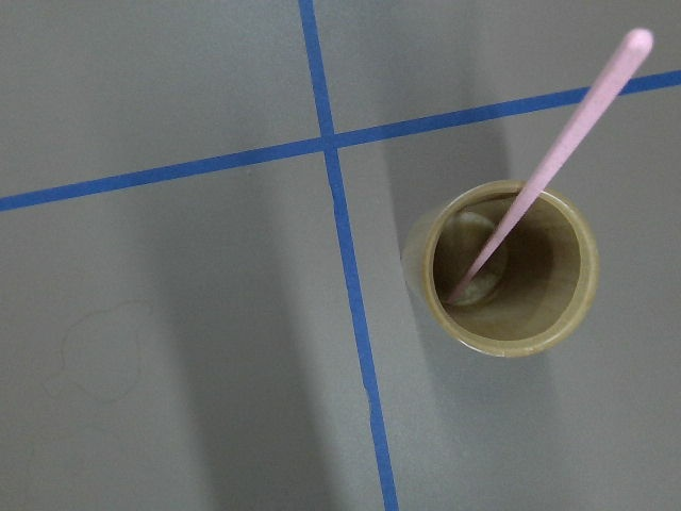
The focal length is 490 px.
How far is the spot at pixel column 517, row 47 away from the spot at pixel column 167, row 417, in inches? Round it. I'd say 15 inches.
Work out how far the spot at pixel column 603, row 29 is from the spot at pixel column 90, row 495. (Unit: inches) Round it. Best guess: 20 inches.
How far off is the spot at pixel column 630, row 451 from whoever took this picture, in inches? Round it. About 14 inches from the camera.
Distance, the spot at pixel column 33, row 374 to the spot at pixel column 630, row 451, in inches? Round it. Straight line: 18 inches.
How far away from the viewer does the spot at pixel column 603, row 29 sit, in inches? Round it. I'd say 14 inches.
the spot at pixel column 33, row 374 further than 30 inches from cam no
